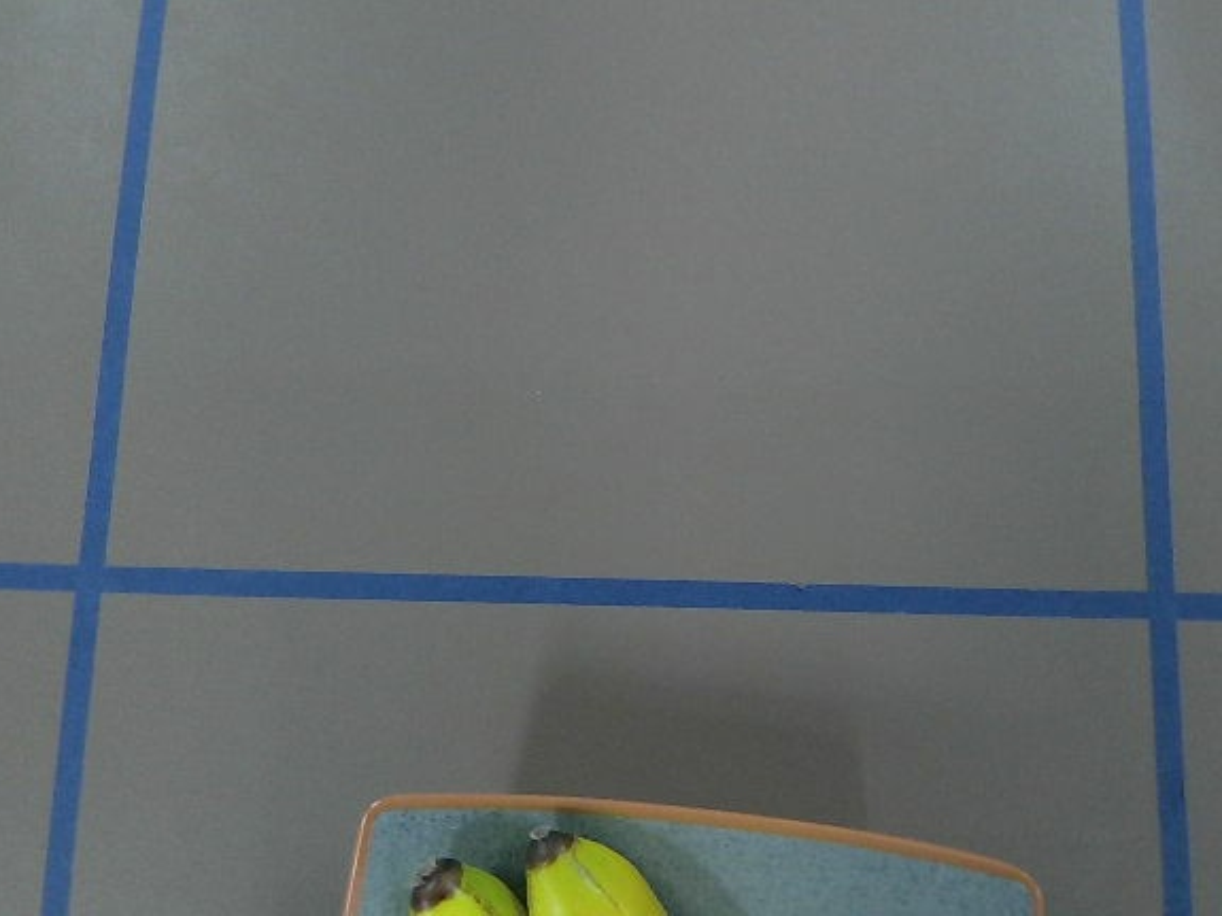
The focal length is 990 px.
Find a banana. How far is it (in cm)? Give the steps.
Location: (576, 874)
Edges: (525, 872), (638, 872)
Size in pixels = 638 − 525 = 113 px
Actual size ≈ 3.5 cm
Depth = focal length × actual size ÷ size in pixels = 990 × 3.5 ÷ 113 = 30.7 cm
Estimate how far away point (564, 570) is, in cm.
37.4
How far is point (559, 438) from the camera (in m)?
0.38
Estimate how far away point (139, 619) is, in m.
0.38
